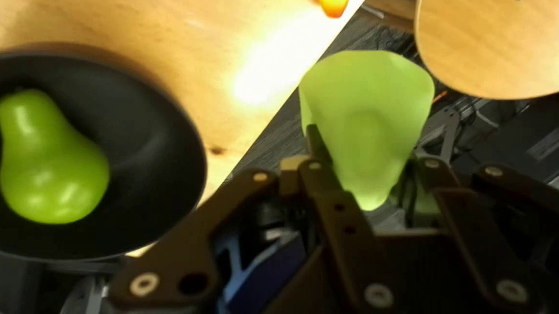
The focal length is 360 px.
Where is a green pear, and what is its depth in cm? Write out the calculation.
Location: (52, 173)
Opposite edges: (52, 99), (55, 224)
Size in pixels = √((55 − 52)² + (224 − 99)²) = 125 px
Physical size ≈ 8.8 cm
Depth = focal length × physical size / size in pixels = 360 × 8.8 / 125 = 25.3 cm
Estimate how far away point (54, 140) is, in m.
0.245
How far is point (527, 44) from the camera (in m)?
0.518
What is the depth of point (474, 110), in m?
1.480
